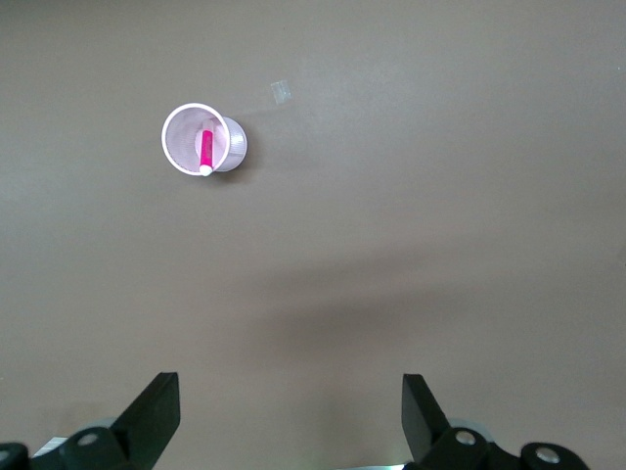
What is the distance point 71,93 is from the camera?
0.584m

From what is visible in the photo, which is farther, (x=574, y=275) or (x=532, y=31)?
(x=574, y=275)

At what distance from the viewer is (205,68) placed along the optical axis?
56.1cm

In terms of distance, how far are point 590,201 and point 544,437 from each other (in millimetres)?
390

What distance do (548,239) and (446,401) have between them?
306 millimetres

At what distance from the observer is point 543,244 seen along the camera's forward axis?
1.861 ft

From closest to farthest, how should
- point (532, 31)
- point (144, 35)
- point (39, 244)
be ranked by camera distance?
point (532, 31) < point (144, 35) < point (39, 244)

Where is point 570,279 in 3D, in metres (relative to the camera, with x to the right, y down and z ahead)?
(0.388, 0.061, 0.573)

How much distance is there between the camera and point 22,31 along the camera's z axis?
0.573m

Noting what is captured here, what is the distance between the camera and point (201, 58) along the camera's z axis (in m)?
0.559

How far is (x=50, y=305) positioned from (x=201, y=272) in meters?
0.281

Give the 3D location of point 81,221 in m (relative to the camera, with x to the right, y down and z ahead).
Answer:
(-0.387, -0.029, 0.620)

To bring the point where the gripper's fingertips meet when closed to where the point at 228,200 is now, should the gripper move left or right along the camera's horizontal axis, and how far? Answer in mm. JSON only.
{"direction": "left", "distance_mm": 127}

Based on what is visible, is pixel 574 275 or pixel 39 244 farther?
pixel 39 244

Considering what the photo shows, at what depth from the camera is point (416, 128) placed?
552 millimetres

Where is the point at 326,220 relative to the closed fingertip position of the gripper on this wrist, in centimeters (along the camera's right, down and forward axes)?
(2.6, -9.1, 42.3)

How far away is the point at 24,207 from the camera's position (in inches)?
24.56

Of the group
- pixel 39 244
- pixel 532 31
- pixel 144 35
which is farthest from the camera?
pixel 39 244

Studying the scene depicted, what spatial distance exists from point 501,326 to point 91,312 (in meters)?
0.682

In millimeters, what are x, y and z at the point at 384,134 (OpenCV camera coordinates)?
(101, -154, 557)

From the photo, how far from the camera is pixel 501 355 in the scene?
60.3cm

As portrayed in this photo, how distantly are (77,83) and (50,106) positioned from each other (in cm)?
5.9

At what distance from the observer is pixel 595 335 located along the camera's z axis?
0.585m

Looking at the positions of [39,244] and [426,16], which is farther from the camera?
[39,244]

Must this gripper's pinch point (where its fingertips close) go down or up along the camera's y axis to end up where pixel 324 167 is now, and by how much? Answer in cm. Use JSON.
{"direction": "up", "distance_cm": 17.0}

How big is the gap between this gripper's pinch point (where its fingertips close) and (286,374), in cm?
50.5

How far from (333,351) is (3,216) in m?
0.595
